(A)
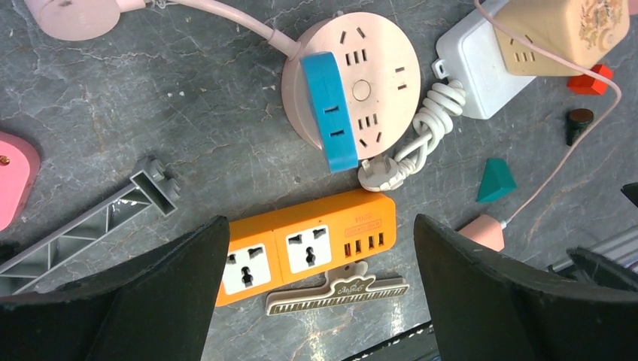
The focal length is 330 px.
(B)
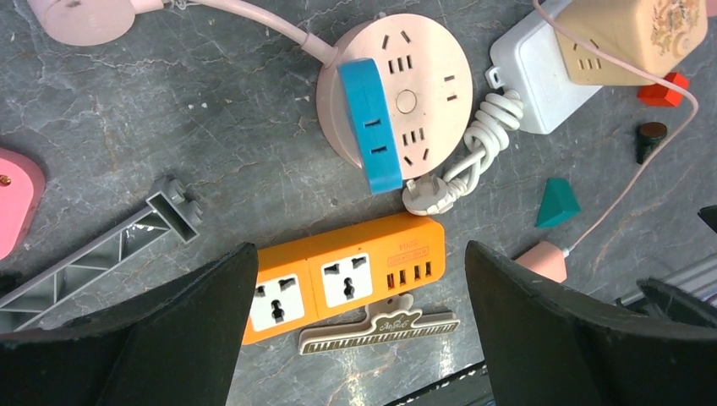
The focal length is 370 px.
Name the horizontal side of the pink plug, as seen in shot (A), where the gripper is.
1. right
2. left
1
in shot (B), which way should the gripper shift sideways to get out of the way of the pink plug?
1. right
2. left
1
